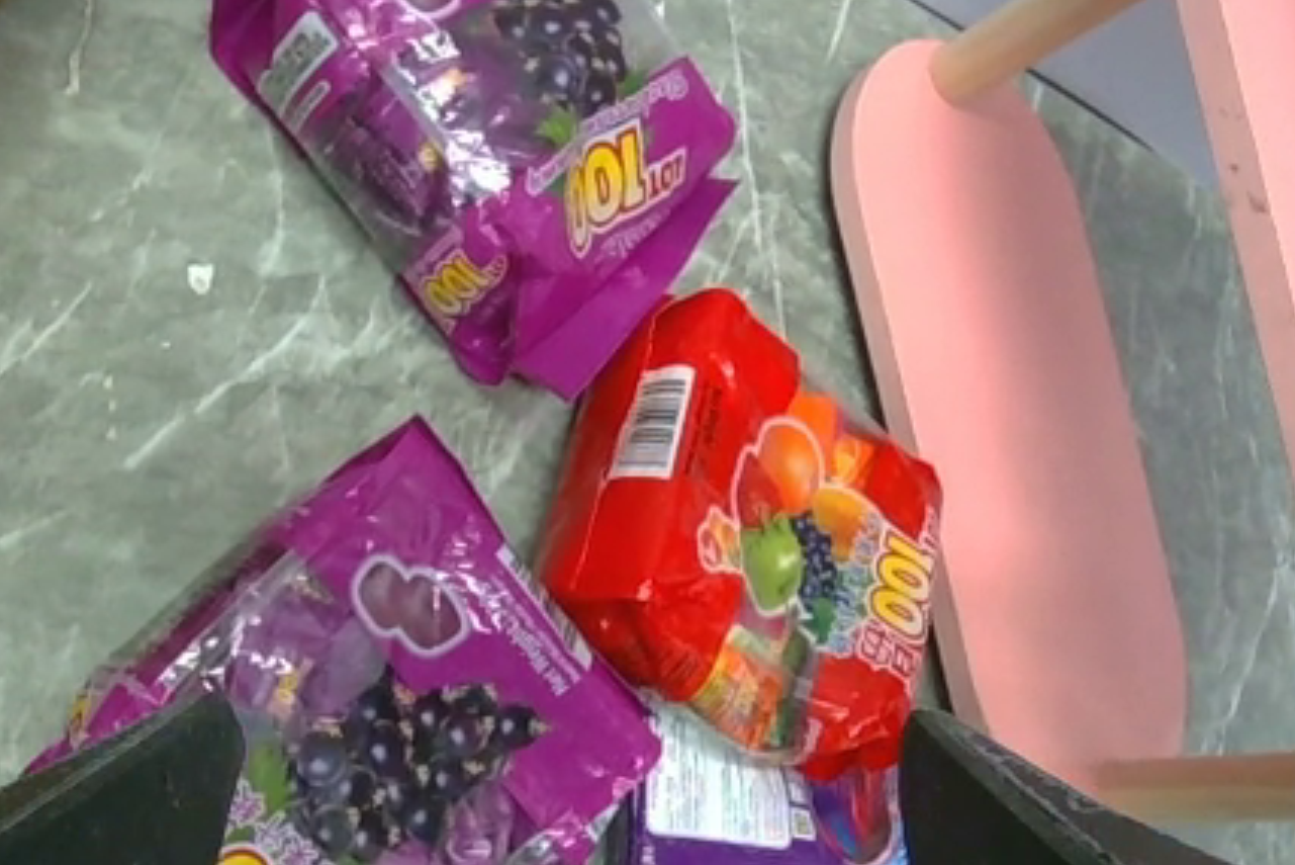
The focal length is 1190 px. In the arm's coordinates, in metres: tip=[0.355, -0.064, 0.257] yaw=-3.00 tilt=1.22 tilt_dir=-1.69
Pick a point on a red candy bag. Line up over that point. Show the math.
Red candy bag: at (738, 535)
Going straight down, the gripper lands at: (105, 815)
Gap right in the picture ≈ 0.185 m
Gap up in the picture ≈ 0.103 m
Picture right, in the arm's axes = (cos(yaw), sin(yaw)) = (cos(-3.00), sin(-3.00)) = (-0.990, -0.141)
Picture up, in the arm's axes = (-sin(yaw), cos(yaw)) = (0.141, -0.990)
Move = gap right × picture right + gap up × picture up = 0.185 × (-0.990, -0.141) + 0.103 × (0.141, -0.990) = (-0.169, -0.128) m
New position = tip + move = (0.355, -0.064) + (-0.169, -0.128) = (0.186, -0.192) m
Length of the move = √((-0.169)² + (-0.128)²) = 0.212 m
Lined up to begin with (within 0.02 m)? 0.212 ≥ 0.02, so no
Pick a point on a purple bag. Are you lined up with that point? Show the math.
Purple bag: at (441, 31)
Going straight down, the gripper lands at: (105, 815)
Gap right in the picture ≈ 0.054 m
Gap up in the picture ≈ 0.239 m
Picture right, in the arm's axes = (cos(yaw), sin(yaw)) = (cos(-3.00), sin(-3.00)) = (-0.990, -0.141)
Picture up, in the arm's axes = (-sin(yaw), cos(yaw)) = (0.141, -0.990)
Move = gap right × picture right + gap up × picture up = 0.054 × (-0.990, -0.141) + 0.239 × (0.141, -0.990) = (-0.020, -0.244) m
New position = tip + move = (0.355, -0.064) + (-0.020, -0.244) = (0.335, -0.308) m
Length of the move = √((-0.020)² + (-0.244)²) = 0.245 m
Lined up (within 0.02 m)? 0.245 ≥ 0.02, so no
